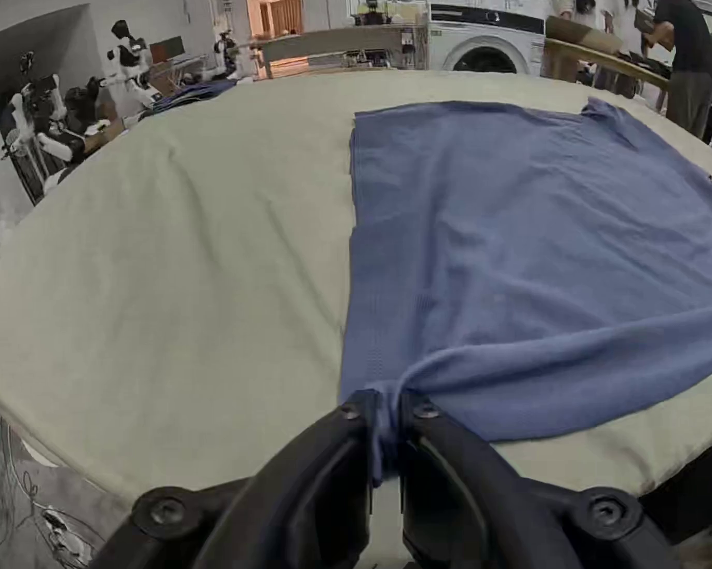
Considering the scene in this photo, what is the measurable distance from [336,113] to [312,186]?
25.0cm

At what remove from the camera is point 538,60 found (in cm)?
96.2

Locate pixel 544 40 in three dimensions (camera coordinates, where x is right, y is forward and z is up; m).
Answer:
(0.880, 0.877, 1.159)

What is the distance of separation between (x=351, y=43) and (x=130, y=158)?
1245 mm

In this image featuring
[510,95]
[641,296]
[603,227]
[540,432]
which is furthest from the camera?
[510,95]

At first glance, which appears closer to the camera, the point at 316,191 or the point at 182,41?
the point at 316,191

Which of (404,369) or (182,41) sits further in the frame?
(182,41)

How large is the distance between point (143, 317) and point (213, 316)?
0.203ft

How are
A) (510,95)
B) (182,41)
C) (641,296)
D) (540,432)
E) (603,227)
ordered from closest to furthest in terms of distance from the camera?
(540,432) → (641,296) → (603,227) → (510,95) → (182,41)

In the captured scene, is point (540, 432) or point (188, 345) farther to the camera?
point (188, 345)

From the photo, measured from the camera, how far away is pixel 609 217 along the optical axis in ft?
0.70

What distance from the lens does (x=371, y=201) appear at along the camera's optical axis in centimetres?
24.1

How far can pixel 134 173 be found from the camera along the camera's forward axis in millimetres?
368

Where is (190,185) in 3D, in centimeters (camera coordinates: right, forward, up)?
(-19.6, 30.1, 11.1)

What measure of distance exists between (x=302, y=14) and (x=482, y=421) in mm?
6594

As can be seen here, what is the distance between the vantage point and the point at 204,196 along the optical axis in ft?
0.91

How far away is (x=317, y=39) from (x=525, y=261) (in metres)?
1.48

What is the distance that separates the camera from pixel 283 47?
3.688 ft

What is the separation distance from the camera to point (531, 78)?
0.74 m

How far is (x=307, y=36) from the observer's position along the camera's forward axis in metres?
1.04

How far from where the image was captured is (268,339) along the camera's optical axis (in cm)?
16.7

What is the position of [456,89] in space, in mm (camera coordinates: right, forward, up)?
(224, 549, 443)

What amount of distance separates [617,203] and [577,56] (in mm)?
1480
